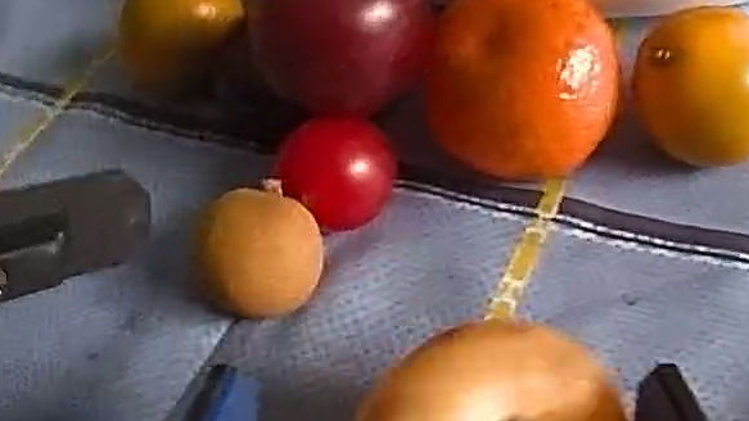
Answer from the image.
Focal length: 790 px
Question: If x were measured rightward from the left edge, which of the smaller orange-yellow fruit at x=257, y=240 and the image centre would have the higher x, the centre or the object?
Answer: the centre

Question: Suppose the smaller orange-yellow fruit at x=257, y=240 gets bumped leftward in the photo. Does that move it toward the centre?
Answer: no

